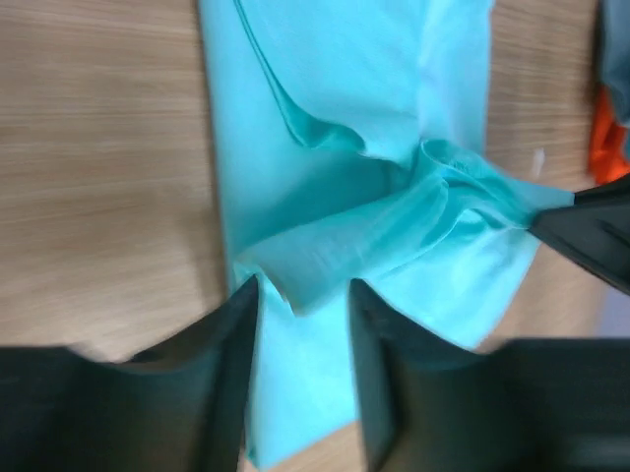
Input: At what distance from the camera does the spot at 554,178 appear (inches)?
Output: Approximately 16 inches.
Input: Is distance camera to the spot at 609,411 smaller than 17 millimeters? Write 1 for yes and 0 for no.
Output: 0
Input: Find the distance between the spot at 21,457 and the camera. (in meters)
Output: Approximately 0.03 meters.
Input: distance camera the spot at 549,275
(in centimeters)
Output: Approximately 46 centimeters.
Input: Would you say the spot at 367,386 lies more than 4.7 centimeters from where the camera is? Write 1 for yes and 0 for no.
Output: 1
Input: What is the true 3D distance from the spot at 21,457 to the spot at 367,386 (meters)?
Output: Approximately 0.08 meters.
